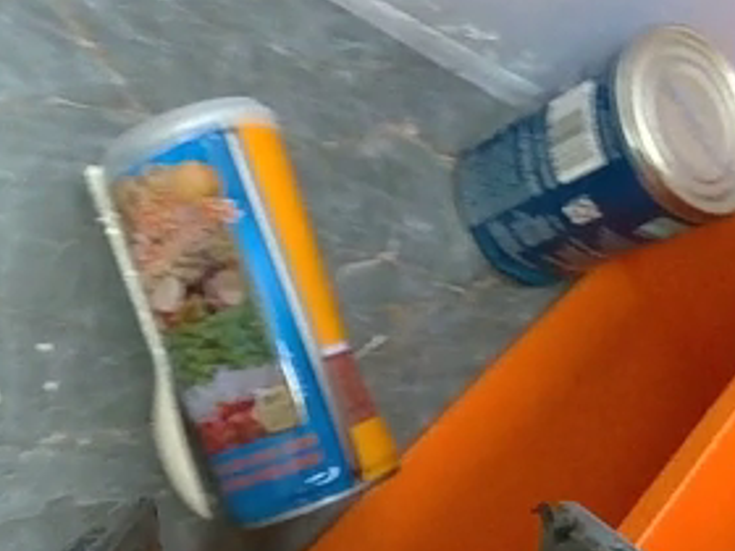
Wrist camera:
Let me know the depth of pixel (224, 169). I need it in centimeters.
Depth: 35.5 centimeters.
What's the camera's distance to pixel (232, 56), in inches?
Estimated at 17.8 inches.
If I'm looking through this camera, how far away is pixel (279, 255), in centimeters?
Approximately 35.6 centimeters.
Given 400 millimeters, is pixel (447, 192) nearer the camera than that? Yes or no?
No
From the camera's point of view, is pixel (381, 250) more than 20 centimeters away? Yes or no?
Yes
